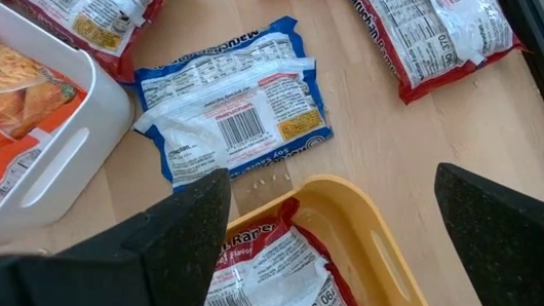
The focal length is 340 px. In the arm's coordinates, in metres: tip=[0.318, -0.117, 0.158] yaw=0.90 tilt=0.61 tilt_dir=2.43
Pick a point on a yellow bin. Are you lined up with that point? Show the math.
Yellow bin: pixel (338, 215)
Where the gripper would land if lowered vertically: (308, 200)
Gap right in the image ≈ 0.024 m
Gap up in the image ≈ -0.011 m
Image right, in the arm's axes = (cos(yaw), sin(yaw)) = (cos(0.90), sin(0.90)) = (0.622, 0.783)
Image up, in the arm's axes = (-sin(yaw), cos(yaw)) = (-0.783, 0.622)
Move = gap right * image right + gap up * image up = 0.024 * (0.622, 0.783) + (-0.011) * (-0.783, 0.622) = (0.024, 0.012) m
New position = tip + move = (0.318, -0.117) + (0.024, 0.012) = (0.342, -0.105) m
Length of the move = sqrt(0.024^2 + 0.012^2) = 0.027 m
Lined up (within 0.02 m)? 0.027 >= 0.02, so no
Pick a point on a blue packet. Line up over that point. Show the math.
Blue packet: pixel (270, 43)
Where the gripper would land if lowered vertically: (308, 200)
Gap right in the image ≈ -0.031 m
Gap up in the image ≈ 0.124 m
Image right, in the arm's axes = (cos(yaw), sin(yaw)) = (cos(0.90), sin(0.90)) = (0.622, 0.783)
Image up, in the arm's axes = (-sin(yaw), cos(yaw)) = (-0.783, 0.622)
Move = gap right * image right + gap up * image up = -0.031 * (0.622, 0.783) + 0.124 * (-0.783, 0.622) = (-0.116, 0.053) m
New position = tip + move = (0.318, -0.117) + (-0.116, 0.053) = (0.202, -0.064) m
Length of the move = sqrt((-0.116)^2 + 0.053^2) = 0.128 m
Lined up before the move (within 0.02 m)? 0.128 >= 0.02, so no
